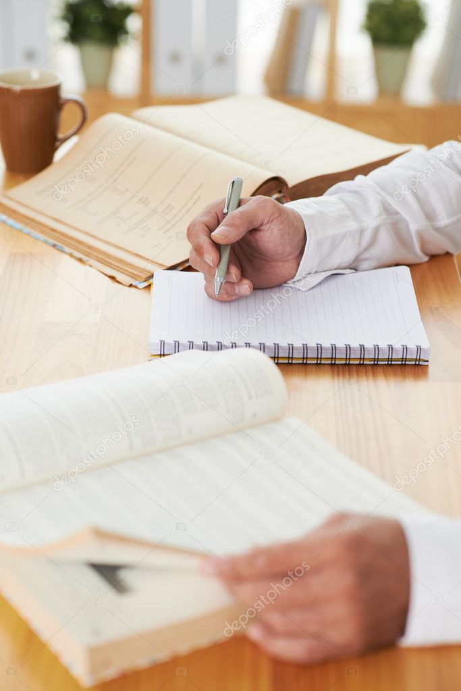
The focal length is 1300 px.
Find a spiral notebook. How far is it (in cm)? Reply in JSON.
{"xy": [296, 320], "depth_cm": 103.1}
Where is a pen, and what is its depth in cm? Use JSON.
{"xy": [225, 248], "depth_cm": 106.7}
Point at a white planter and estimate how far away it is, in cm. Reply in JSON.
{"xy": [391, 67], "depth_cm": 220.3}
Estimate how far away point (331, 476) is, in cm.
83.1
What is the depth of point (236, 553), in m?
0.763
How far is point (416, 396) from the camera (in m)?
0.961
